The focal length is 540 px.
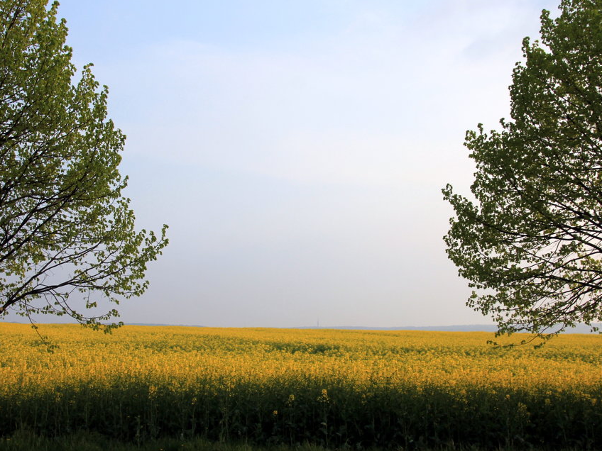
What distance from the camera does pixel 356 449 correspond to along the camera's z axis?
11782 mm

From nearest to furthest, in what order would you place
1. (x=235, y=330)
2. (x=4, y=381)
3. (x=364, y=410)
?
(x=364, y=410) → (x=4, y=381) → (x=235, y=330)

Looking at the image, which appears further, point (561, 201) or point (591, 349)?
point (591, 349)

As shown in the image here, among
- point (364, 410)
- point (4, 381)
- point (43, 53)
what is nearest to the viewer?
point (43, 53)

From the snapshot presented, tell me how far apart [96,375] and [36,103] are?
858 cm

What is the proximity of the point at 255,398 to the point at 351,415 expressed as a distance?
2.36m

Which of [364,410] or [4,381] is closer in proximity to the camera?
[364,410]

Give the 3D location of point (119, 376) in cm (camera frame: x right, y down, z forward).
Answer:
(-507, 427, 1525)

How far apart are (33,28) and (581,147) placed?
11.1m

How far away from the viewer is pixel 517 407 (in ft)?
40.6

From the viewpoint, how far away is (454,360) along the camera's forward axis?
2083 cm

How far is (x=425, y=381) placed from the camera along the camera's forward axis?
14.1 meters

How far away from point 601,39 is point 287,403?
33.8ft

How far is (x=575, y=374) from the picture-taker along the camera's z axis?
16.9 meters

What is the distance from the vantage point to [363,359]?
2300cm

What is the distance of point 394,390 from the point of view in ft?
42.1

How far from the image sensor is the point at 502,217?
10938 millimetres

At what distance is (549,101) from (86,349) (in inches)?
885

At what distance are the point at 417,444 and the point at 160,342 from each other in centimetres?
2068

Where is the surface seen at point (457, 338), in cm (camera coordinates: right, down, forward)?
(1083, 783, 3634)

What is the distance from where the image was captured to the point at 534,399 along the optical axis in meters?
12.7

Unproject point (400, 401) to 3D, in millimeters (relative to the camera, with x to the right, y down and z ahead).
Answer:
(2351, 4145, 12392)

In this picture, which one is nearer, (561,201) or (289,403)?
(561,201)
